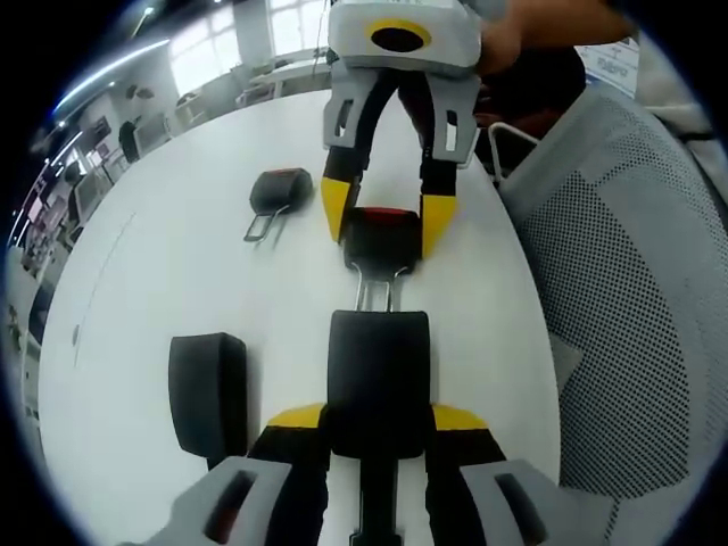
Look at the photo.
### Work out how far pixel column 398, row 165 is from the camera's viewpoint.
Around 23.5 cm

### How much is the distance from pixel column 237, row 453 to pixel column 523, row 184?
Around 31.6 cm

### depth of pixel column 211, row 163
Around 26.9 cm

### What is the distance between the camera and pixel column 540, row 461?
Around 9.7 cm

